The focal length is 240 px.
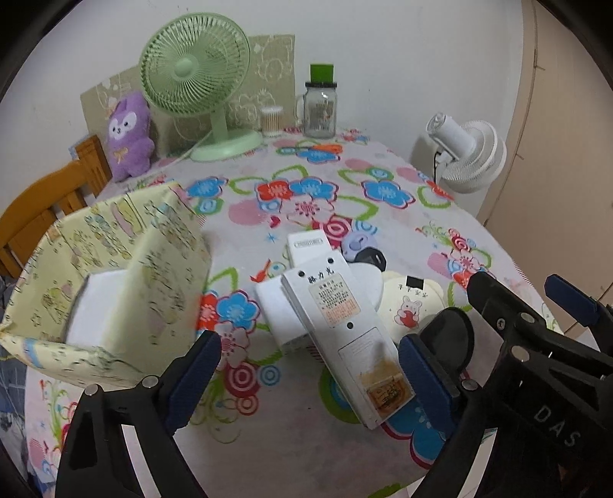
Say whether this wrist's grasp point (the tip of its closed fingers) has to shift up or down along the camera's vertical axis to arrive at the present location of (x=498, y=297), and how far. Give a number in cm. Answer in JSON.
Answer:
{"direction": "up", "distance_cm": 2.1}

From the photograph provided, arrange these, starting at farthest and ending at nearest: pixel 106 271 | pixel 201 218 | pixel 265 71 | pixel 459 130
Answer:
1. pixel 459 130
2. pixel 265 71
3. pixel 201 218
4. pixel 106 271

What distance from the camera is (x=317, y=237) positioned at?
0.735ft

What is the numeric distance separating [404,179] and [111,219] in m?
0.42

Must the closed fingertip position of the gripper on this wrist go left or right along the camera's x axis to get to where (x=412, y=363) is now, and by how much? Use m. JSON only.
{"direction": "right", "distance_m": 0.046}

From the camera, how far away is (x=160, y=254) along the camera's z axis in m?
0.13

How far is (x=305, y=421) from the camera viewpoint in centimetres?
13.8

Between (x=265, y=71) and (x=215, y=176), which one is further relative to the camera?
(x=265, y=71)

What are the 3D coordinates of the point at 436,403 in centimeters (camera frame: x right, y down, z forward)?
(4.6, 4.9, 6.6)

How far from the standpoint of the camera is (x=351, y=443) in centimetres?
12.6

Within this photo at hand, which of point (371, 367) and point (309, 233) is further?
point (309, 233)

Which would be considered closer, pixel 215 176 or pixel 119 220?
pixel 119 220

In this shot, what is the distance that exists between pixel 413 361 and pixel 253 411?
0.12 meters

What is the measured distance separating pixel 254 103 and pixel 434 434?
2.318 feet

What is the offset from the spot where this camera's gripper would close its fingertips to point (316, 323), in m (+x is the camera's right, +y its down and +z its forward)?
(0.005, -0.001, 0.011)

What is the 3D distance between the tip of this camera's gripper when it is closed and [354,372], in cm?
4.1

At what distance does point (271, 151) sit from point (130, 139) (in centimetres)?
34.3

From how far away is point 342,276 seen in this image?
15.7 cm

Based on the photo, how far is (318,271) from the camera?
154 mm

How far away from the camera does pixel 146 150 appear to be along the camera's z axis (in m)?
0.40

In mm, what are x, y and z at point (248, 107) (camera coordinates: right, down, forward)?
(-159, -421, 498)

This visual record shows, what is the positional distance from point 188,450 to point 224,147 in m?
0.50

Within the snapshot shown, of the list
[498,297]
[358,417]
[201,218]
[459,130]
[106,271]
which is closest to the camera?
[498,297]

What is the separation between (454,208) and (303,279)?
301mm

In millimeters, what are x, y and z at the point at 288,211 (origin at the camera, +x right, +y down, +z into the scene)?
(-26, -72, 292)

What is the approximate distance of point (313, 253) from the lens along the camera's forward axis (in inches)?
8.26

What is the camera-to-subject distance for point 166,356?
11.9 centimetres
